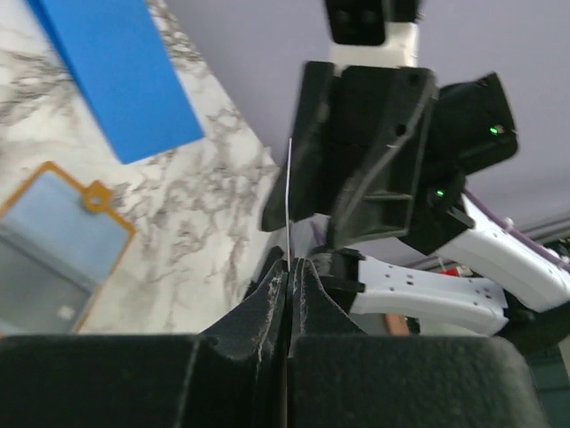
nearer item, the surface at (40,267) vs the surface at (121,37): The surface at (40,267)
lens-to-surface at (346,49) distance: 263 mm
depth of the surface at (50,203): 347 mm
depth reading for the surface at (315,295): 102 mm
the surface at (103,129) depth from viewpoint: 429 mm
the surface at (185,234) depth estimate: 477 mm
